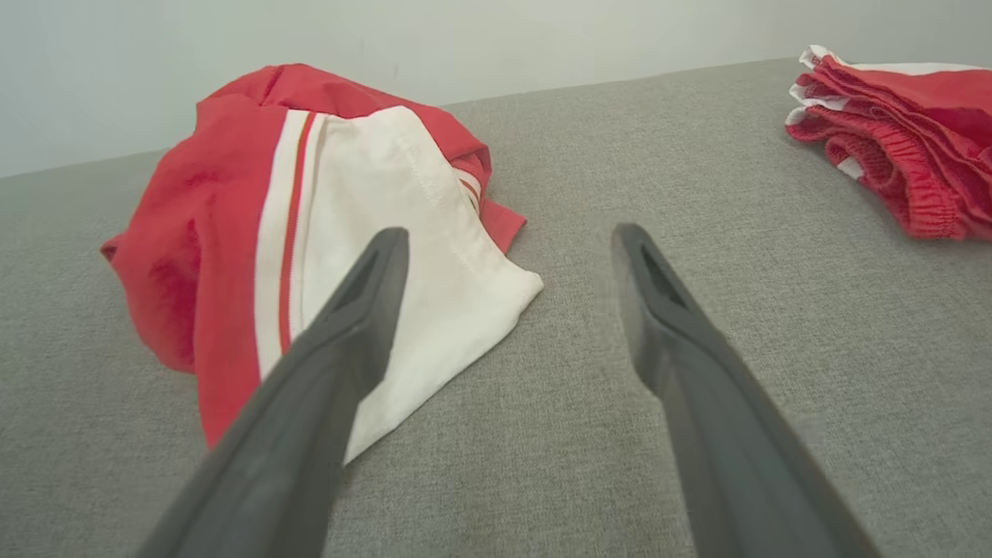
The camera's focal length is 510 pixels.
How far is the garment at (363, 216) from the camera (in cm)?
23.3
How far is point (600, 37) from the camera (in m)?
0.62
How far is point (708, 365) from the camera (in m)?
0.07
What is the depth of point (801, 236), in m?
0.25
